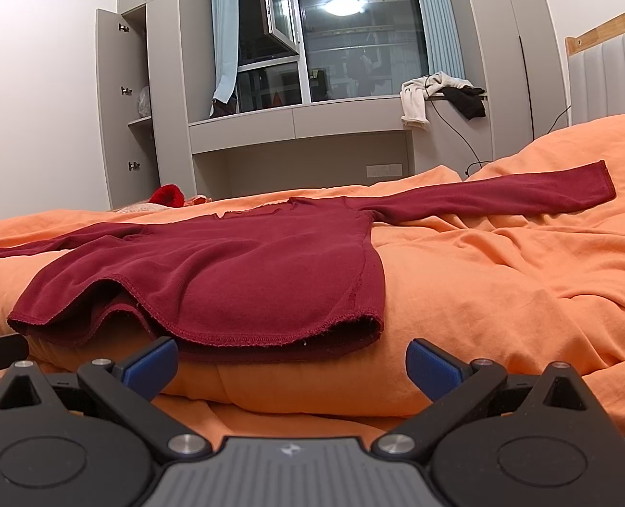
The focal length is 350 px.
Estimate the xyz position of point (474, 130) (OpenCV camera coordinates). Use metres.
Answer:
(0.918, -0.691, 1.784)

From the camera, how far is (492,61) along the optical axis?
1.652 meters

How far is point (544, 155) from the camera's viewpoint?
0.549 metres

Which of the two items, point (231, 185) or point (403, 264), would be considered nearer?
point (403, 264)

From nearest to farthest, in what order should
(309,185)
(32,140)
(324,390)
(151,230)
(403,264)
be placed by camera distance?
(324,390)
(403,264)
(151,230)
(32,140)
(309,185)

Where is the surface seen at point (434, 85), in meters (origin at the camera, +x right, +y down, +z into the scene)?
(0.721, -0.973, 1.829)

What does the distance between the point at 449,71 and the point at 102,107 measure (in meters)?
2.375

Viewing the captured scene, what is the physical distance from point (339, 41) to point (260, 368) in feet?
9.716

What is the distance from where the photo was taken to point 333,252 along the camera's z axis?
305mm

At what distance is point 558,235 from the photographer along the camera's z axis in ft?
1.099

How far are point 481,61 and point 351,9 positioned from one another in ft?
4.434

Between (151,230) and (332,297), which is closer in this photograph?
(332,297)

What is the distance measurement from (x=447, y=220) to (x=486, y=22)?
189.9cm

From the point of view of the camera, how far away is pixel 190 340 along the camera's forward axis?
0.770 ft

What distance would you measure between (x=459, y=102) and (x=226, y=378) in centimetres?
197.6

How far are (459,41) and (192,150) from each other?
77.89 inches

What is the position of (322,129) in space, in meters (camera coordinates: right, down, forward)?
(0.062, -0.716, 1.976)

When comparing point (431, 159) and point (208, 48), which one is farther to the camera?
point (208, 48)

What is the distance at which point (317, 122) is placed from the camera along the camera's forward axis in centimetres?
196.9

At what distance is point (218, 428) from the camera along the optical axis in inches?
9.08

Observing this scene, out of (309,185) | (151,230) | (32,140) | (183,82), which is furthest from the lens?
(309,185)

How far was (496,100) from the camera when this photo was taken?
170.9 cm

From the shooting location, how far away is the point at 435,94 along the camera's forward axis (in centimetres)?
178.5
